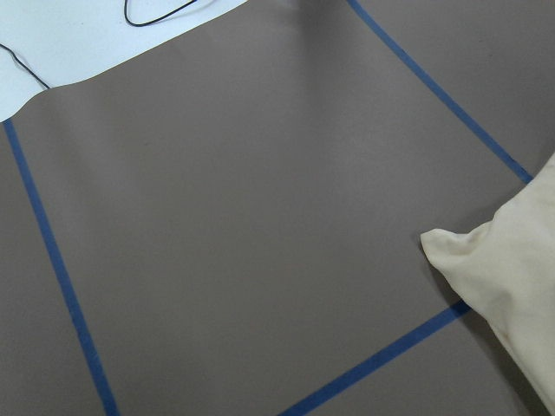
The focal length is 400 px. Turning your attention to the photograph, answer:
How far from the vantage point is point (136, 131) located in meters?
0.42

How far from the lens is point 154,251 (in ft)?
1.19

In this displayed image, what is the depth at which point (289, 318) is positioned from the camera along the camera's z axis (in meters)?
0.33

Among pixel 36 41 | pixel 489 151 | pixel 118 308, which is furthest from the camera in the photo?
pixel 36 41

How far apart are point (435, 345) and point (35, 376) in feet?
1.05

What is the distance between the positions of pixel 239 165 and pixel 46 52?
442mm

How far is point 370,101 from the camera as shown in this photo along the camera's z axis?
40.6cm

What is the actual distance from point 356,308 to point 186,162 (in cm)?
21.1

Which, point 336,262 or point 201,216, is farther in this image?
point 201,216

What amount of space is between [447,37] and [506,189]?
0.18 m

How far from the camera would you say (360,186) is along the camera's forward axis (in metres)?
0.37

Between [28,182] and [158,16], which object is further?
[158,16]

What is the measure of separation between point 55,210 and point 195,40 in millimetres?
239

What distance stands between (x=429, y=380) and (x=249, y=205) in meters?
0.20

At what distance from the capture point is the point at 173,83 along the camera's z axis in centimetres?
43.7

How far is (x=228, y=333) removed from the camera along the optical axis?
1.074ft

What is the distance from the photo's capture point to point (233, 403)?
30.7 cm

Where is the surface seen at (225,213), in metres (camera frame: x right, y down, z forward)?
(-0.048, 0.003, 0.370)

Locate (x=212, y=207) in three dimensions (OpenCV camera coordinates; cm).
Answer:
(-6.0, -0.3, 37.4)

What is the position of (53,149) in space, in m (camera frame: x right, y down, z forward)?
(-0.232, -0.063, 0.415)

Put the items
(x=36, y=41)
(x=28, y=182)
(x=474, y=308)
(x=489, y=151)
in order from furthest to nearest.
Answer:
(x=36, y=41) → (x=28, y=182) → (x=489, y=151) → (x=474, y=308)

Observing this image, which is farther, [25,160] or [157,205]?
[25,160]

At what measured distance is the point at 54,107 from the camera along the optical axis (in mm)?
437
